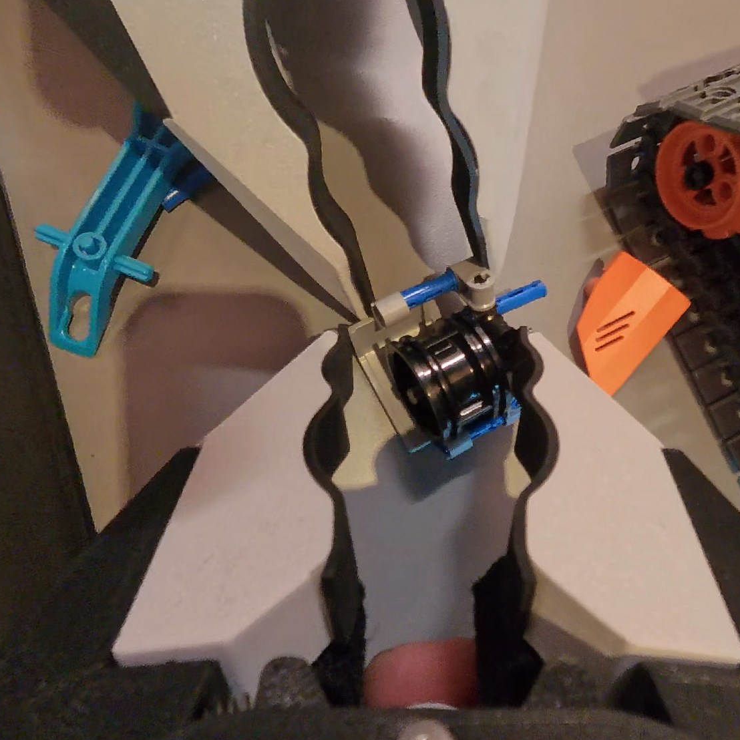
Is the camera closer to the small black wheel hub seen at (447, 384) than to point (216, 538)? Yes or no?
No.
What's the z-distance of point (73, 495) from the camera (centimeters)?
Approximately 14.3 centimeters.
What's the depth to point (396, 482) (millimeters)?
Approximately 153 millimeters.
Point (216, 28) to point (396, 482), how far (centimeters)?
Approximately 11.2 centimeters.
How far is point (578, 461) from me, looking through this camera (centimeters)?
Approximately 8.5 centimeters.
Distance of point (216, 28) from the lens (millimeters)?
Approximately 98 millimeters.
